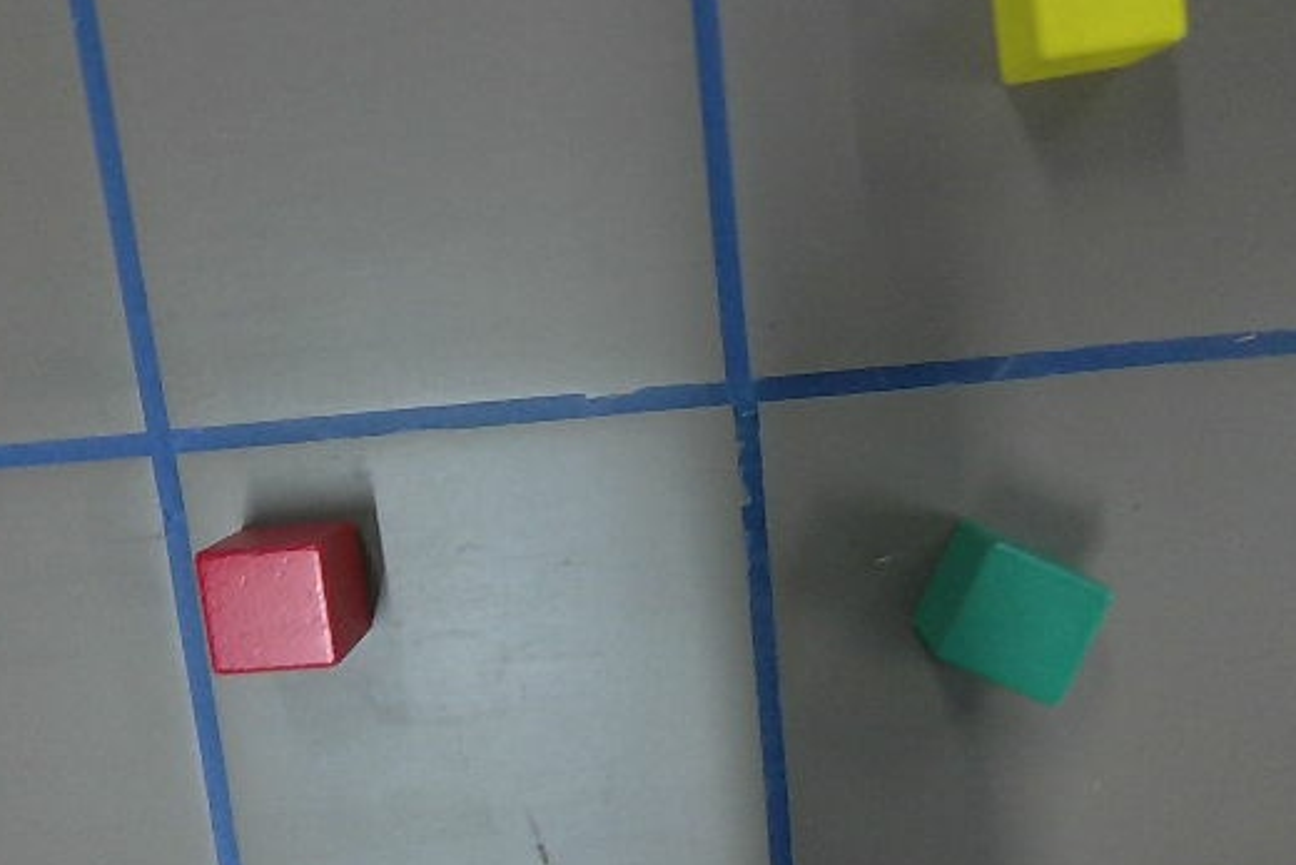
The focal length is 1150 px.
Would shifting the green cube at (1000, 614) to the left, in the camera's view, reduce its clearance from the red block at (287, 602)? -> Yes
In the camera image, which one lacks the other on its left side: the green cube at (1000, 614) or the red block at (287, 602)? -> The red block
